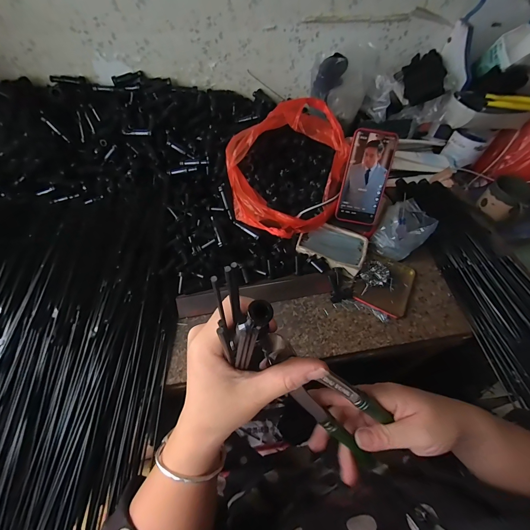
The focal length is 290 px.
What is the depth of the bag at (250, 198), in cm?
55.6
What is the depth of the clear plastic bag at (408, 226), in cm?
58.8
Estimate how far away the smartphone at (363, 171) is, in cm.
53.1
